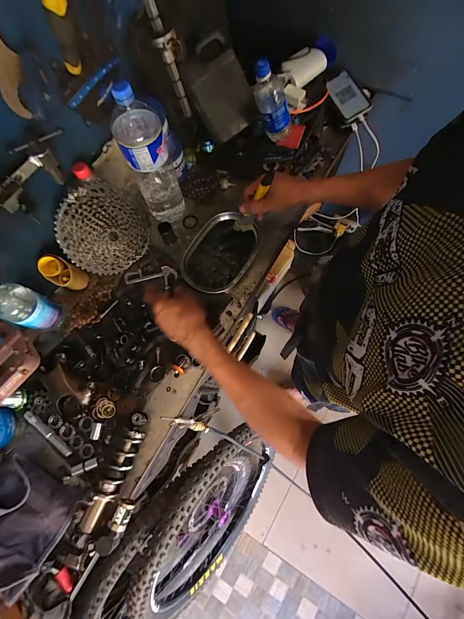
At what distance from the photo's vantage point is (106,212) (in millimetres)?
596

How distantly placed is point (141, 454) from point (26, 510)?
212 millimetres

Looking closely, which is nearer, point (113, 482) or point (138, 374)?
point (113, 482)

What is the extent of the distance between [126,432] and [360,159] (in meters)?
0.888

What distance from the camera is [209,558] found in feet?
3.578

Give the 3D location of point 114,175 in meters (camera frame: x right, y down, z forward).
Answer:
(-0.292, -0.333, 0.699)

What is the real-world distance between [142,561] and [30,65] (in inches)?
40.84

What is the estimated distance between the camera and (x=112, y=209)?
60.2cm

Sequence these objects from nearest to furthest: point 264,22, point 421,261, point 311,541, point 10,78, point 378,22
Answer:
1. point 421,261
2. point 10,78
3. point 378,22
4. point 264,22
5. point 311,541

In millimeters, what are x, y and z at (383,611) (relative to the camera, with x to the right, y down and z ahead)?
(623, 1241, 1158)

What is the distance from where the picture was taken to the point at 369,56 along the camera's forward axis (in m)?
0.715

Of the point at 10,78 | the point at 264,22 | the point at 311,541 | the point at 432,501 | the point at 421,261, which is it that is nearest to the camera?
the point at 432,501

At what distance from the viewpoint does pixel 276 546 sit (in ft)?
3.983

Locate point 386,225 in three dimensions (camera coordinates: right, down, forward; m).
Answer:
(0.167, -0.091, 0.304)

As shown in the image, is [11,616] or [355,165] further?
[355,165]

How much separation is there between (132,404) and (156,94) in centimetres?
67.1

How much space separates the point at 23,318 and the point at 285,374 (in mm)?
1143

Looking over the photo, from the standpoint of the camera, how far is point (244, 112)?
2.248 feet

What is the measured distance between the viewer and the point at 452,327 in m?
0.197

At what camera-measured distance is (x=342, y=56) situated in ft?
2.370

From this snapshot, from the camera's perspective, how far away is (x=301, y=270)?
59.22 inches

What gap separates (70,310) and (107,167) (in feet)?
1.156

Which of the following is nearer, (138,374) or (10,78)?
(10,78)
